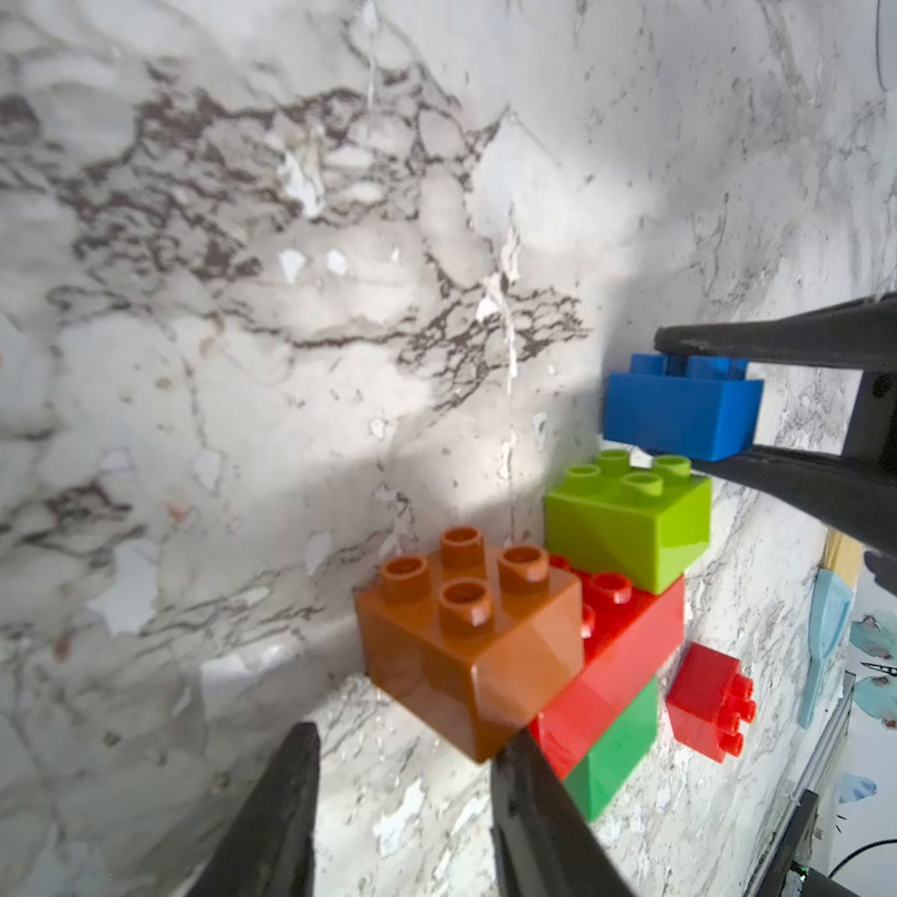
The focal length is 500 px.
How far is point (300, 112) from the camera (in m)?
0.084
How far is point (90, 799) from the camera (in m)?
0.076
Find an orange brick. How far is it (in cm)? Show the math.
Pixel: (467, 618)
Opposite edges: (409, 709), (537, 546)
Size in the image = √((537 - 409)² + (709 - 546)²) = 207 px
Physical size ≈ 3.6 cm
Distance = focal length × physical size / size in the image = 500 × 3.6 / 207 = 8.7 cm
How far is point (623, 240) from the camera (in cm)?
15.1
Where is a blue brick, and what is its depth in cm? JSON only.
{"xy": [682, 406], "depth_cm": 13.5}
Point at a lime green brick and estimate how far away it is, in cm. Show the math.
Pixel: (627, 518)
Opposite edges: (545, 509), (710, 530)
Size in the image = √((710 - 545)² + (530 - 509)²) = 166 px
Physical size ≈ 4.1 cm
Distance = focal length × physical size / size in the image = 500 × 4.1 / 166 = 12.3 cm
